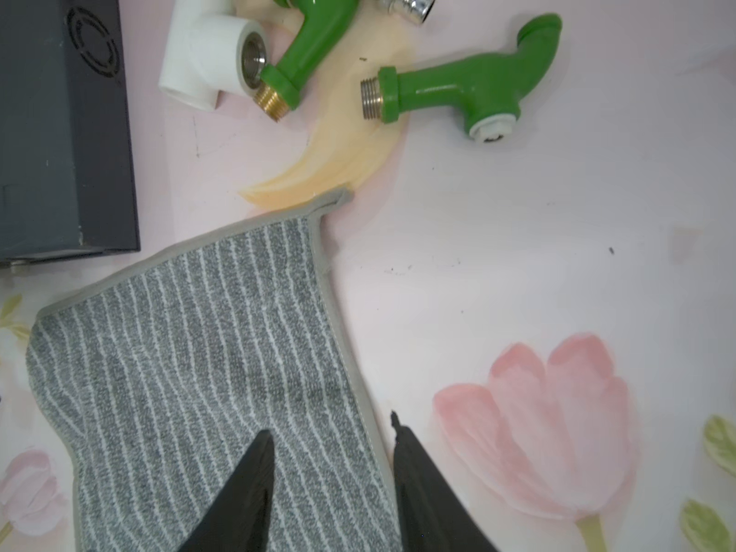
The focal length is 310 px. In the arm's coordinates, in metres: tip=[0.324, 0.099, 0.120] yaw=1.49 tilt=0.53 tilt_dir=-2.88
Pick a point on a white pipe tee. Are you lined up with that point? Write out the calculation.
White pipe tee: at (204, 57)
Spot straight below the gripper: (365, 360)
Error right in the picture: about -0.090 m
Error up in the picture: about 0.169 m
Picture right, in the arm's axes = (cos(yaw), sin(yaw)) = (cos(1.49), sin(1.49)) = (0.081, 0.997)
Picture up, in the arm's axes = (-sin(yaw), cos(yaw)) = (-0.997, 0.081)
Move = error right * picture right + error up * picture up = -0.090 * (0.081, 0.997) + 0.169 * (-0.997, 0.081) = (-0.176, -0.076) m
Target = tip + move = (0.324, 0.099) + (-0.176, -0.076) = (0.148, 0.023) m
Length of the move = sqrt((-0.176)^2 + (-0.076)^2) = 0.192 m
Lined up (within 0.02 m)? 0.192 >= 0.02, so no
